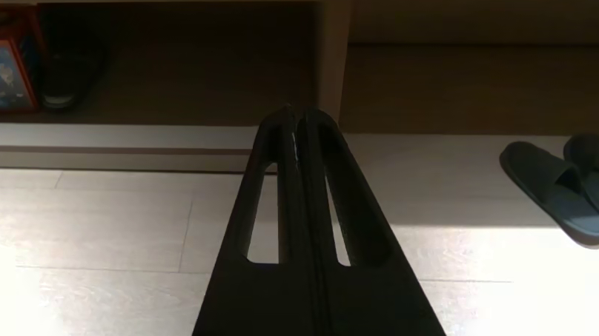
**Report the point-to-point distance between the shoe shelf @ (113, 135) and the slippers @ (557, 194). Answer in centimetres.**
Approximately 91.7 cm.

**Give me the range from the camera to the shoe shelf @ (113, 135). Answer in centimetres.**
Approximately 101.4 cm.

**Which lies at the greater depth: the slippers @ (557, 194) or point (555, 75)?**
Point (555, 75).

**Estimate the true distance between point (597, 21) and point (420, 199). Answer in centimetres.**
Approximately 80.0 cm.

**I'd like the distance from the camera to point (420, 199). Answer in centimetres.**
Approximately 102.0 cm.

**Please identify which of point (137, 261) and point (534, 50) is nearest the camera.**
Point (137, 261).

**Estimate the real-world distance between point (105, 163) and point (534, 50). Answer in centimetres.**
Approximately 117.5 cm.

